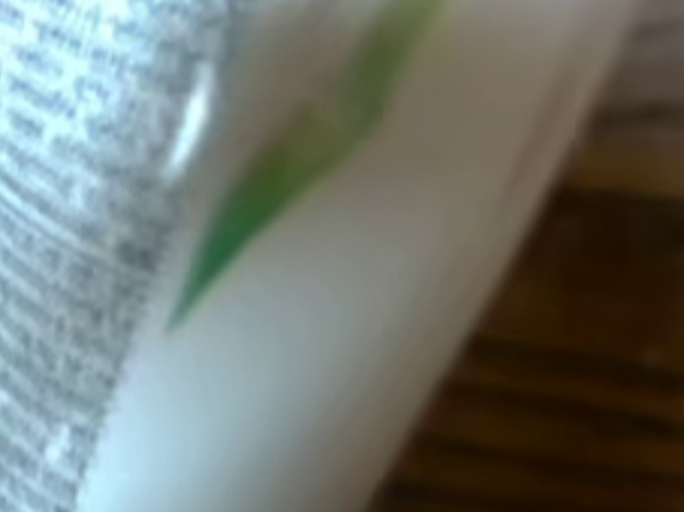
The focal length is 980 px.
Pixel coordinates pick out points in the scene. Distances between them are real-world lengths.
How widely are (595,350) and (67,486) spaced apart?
2.16 inches

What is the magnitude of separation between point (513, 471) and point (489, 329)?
0.58 inches

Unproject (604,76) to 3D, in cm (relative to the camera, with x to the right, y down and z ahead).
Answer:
(2.4, -1.7, 9.9)

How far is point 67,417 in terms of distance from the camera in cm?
6.8

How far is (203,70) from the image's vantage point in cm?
6.6

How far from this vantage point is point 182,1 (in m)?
0.067

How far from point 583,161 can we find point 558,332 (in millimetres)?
17

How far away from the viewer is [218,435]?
0.068 metres

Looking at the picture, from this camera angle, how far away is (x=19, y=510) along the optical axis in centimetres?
7.0

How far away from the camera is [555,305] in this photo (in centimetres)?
10.1

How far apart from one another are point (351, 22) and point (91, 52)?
0.060 ft

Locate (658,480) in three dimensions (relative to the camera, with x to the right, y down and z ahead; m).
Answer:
(0.030, 0.022, 0.099)

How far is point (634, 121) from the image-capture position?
0.099m

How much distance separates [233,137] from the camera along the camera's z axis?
0.066 meters

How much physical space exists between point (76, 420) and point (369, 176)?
0.027m

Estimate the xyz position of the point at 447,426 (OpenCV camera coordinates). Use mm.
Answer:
(11, 18, 104)

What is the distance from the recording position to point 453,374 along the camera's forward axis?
0.104m
